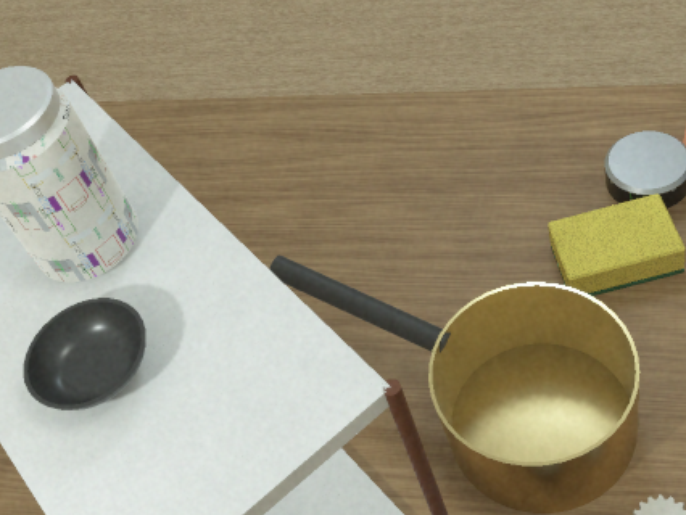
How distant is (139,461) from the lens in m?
0.610

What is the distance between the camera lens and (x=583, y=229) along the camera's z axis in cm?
98.6

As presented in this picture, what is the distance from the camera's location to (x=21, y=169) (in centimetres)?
61.1

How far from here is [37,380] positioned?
2.106 ft

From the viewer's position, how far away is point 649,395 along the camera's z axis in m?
0.911

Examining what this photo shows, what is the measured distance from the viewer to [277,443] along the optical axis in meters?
0.596

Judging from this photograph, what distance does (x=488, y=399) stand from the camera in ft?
3.085

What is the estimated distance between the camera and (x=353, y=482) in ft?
2.989

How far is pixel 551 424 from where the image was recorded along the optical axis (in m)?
0.912
